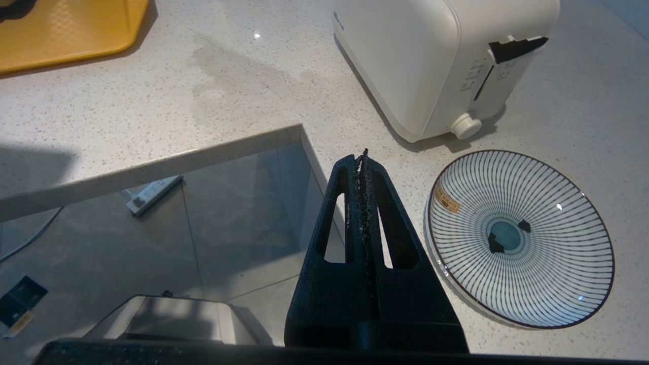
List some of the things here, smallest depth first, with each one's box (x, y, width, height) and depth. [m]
black plastic piece: [489, 37, 59, 27], 0.270 m
white toaster: [333, 0, 227, 142], 0.289 m
black plastic piece: [488, 233, 16, 20], 0.358 m
striped round plate: [426, 151, 188, 177], 0.367 m
yellow tray: [0, 0, 149, 74], 0.439 m
white power strip: [126, 175, 57, 41], 1.164 m

